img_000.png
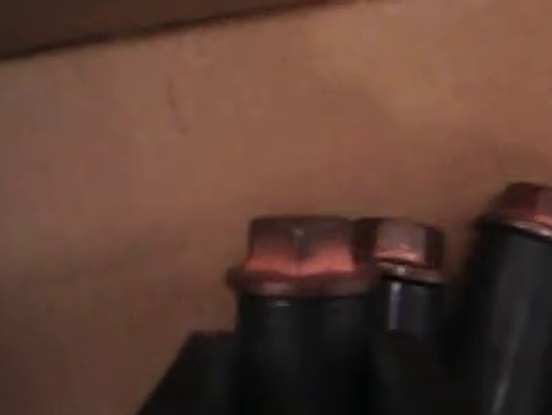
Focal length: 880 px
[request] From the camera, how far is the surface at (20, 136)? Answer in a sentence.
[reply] The z-distance from the camera to the surface at (20, 136) is 5.4 inches.
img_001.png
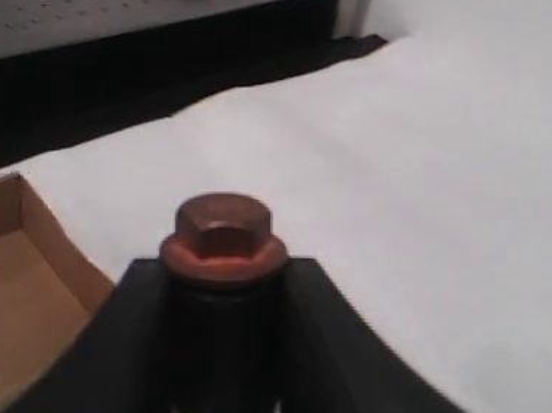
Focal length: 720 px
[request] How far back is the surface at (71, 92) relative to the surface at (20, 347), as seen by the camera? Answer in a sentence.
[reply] The depth of the surface at (71, 92) exceeds that of the surface at (20, 347) by 7.0 inches.
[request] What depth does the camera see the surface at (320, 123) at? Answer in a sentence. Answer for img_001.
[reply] The surface at (320, 123) appears at a camera distance of 26.6 inches.
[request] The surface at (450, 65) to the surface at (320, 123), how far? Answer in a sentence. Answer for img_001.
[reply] Measured point to point, the surface at (450, 65) and the surface at (320, 123) are 9.0 inches apart.
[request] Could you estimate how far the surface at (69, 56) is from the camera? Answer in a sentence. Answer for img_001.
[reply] The distance from the camera to the surface at (69, 56) is 22.9 inches.
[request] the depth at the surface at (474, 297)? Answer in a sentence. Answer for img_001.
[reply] Measured from the camera, the surface at (474, 297) is 22.0 inches away.
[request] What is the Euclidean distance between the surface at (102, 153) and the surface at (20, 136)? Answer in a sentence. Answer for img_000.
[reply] The actual distance between the surface at (102, 153) and the surface at (20, 136) is close to 0.5 inches.
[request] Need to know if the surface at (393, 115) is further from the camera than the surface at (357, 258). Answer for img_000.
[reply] yes
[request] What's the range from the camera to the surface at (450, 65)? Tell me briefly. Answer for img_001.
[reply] The depth at the surface at (450, 65) is 32.4 inches.
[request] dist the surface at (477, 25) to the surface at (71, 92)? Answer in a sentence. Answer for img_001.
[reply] In the real scene, the surface at (477, 25) and the surface at (71, 92) are separated by 17.5 inches, point to point.
